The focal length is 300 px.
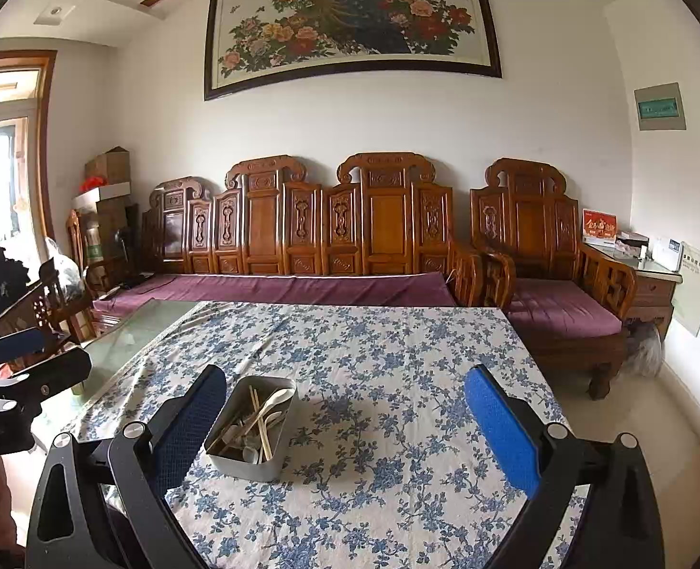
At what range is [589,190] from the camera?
4.242 ft

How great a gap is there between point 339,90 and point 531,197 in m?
1.22

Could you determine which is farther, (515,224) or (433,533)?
(515,224)

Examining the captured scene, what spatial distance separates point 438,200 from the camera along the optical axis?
4.791 feet

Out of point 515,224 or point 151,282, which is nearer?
point 515,224

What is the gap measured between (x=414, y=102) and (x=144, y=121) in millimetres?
1943

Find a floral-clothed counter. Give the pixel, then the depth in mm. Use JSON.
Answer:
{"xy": [395, 371], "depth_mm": 638}

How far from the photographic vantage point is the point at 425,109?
1.36 meters

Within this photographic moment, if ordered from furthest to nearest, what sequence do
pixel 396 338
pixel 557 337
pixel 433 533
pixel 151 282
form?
pixel 151 282 → pixel 557 337 → pixel 396 338 → pixel 433 533

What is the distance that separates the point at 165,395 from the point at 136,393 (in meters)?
0.09

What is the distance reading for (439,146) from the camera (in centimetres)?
142.4

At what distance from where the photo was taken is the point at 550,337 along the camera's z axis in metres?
0.91

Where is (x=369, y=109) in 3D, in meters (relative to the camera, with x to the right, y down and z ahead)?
(0.109, -0.960, 1.415)

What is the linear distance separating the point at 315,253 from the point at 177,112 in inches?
56.79

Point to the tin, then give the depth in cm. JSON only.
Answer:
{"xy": [252, 428], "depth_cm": 45.7}

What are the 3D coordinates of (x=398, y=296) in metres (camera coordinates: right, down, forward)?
(0.211, 0.053, 1.271)

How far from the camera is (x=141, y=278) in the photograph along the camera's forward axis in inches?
65.17

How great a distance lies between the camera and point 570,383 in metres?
1.05

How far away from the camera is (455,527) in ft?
0.92
